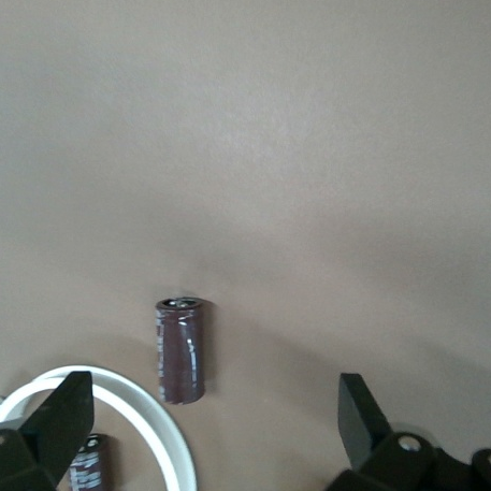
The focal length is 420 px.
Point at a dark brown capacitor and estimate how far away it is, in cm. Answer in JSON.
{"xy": [181, 350], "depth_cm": 25.6}
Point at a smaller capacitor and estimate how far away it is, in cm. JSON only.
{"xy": [86, 464], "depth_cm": 28.5}
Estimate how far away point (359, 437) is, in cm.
12.3
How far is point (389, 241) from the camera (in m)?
0.238
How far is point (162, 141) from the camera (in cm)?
27.0
